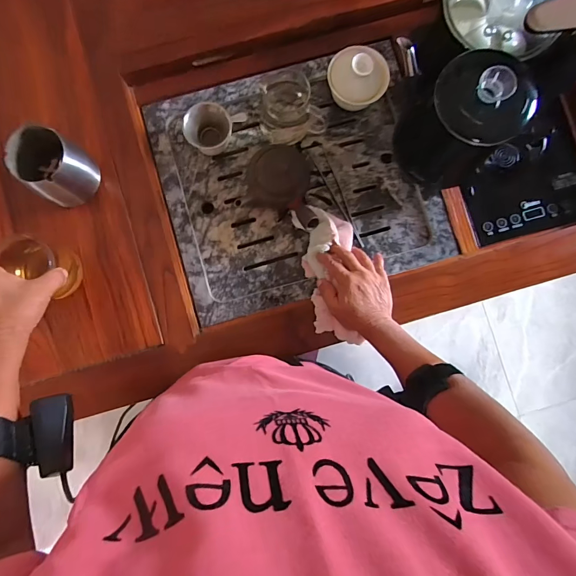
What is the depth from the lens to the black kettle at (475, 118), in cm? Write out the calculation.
Opposite edges: (399, 164), (527, 66)
True size across the line of sight ≈ 21.5 cm
Size in pixels = √((527 − 399)² + (164 − 66)²) = 161 px
Focal length ≈ 350 px
Depth = focal length × true size ÷ size in pixels = 350 × 21.5 ÷ 161 = 46.7 cm
